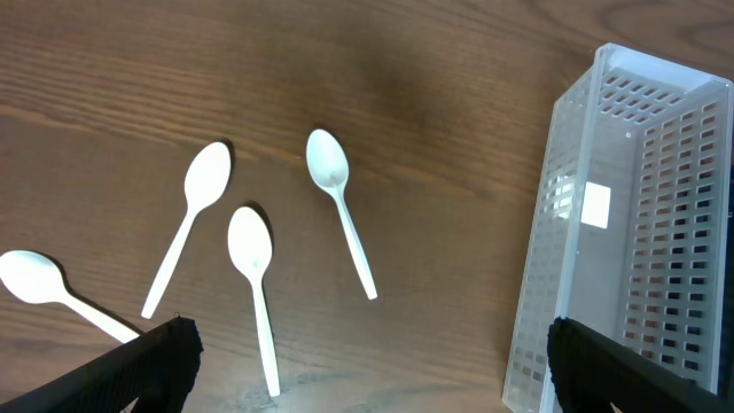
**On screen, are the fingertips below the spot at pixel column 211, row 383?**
No.

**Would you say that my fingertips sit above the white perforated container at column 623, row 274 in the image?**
No.

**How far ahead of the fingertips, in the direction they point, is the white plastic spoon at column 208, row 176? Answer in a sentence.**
Moving straight along its axis, the tool tip reaches the level of the white plastic spoon at column 208, row 176 after 0.254m.

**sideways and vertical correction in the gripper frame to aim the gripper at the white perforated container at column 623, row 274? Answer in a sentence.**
The alignment correction needed for the white perforated container at column 623, row 274 in the end effector's frame is 0.261m to the right and 0.157m down.

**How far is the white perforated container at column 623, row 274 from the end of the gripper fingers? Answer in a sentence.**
From the end effector fingertips to the white perforated container at column 623, row 274 it is 0.389m.

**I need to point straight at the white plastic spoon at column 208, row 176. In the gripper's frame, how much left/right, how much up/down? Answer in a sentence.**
To center the white plastic spoon at column 208, row 176 on the tool axis, the gripper moves 0.151m to the left and 0.054m down.

